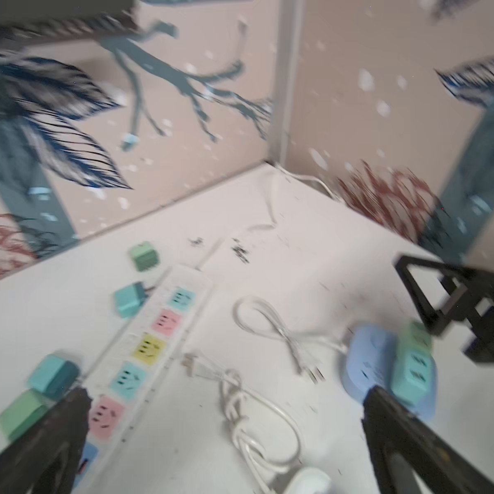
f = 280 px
If something struck the blue socket block seen at (367,363) on its left as seen in the photo, would the blue socket block seen at (367,363) move toward the edge or the middle of the frame?
the edge
If image x increased to the left instead, would the x of the blue socket block seen at (367,363) minus the x of the white power strip seen at (147,346) be negative or positive?
negative
